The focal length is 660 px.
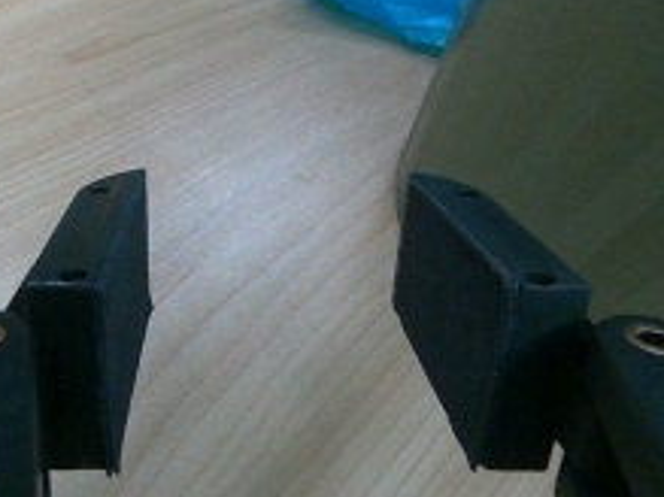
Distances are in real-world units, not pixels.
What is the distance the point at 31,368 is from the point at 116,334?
0.018 metres

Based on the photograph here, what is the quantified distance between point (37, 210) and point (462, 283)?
14.3cm

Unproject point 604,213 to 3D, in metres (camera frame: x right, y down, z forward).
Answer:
(0.055, -0.008, 0.147)

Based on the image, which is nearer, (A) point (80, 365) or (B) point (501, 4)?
(A) point (80, 365)

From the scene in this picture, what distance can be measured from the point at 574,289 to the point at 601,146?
0.069 metres

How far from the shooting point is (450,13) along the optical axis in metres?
0.264

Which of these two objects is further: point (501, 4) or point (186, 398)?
point (186, 398)

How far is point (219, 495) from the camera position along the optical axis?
0.165 metres

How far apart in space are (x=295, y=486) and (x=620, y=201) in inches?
3.95

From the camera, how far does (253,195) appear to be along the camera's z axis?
0.210 meters

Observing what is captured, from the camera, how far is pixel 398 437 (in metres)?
0.185

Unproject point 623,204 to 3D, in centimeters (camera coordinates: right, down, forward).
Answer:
(5.7, -0.9, 14.2)

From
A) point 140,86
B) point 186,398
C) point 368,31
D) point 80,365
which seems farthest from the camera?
point 368,31

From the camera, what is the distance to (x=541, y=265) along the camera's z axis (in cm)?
8.3

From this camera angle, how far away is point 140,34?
0.762 ft

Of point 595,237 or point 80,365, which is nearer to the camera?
point 80,365

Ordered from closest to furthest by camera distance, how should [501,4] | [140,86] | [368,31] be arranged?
[501,4]
[140,86]
[368,31]

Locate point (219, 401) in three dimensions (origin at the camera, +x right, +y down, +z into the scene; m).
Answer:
(-0.030, 0.041, 0.176)

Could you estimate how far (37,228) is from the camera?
0.184 metres

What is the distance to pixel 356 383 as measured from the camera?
7.46 inches

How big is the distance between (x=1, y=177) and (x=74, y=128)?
0.029 m

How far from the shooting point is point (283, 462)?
0.173 meters

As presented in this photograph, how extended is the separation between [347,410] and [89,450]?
11.4cm
